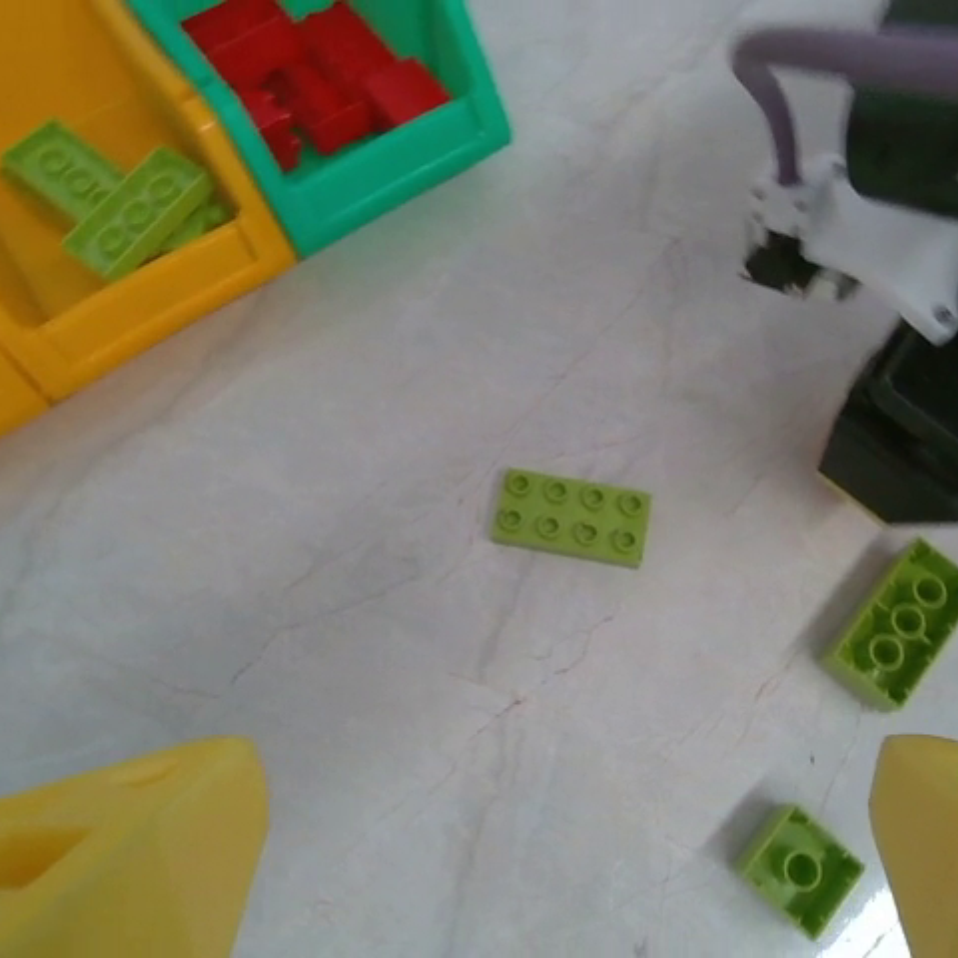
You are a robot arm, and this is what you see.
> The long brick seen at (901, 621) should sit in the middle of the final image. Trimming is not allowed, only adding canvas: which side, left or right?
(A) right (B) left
(A) right
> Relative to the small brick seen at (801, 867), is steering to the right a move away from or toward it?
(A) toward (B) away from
(A) toward
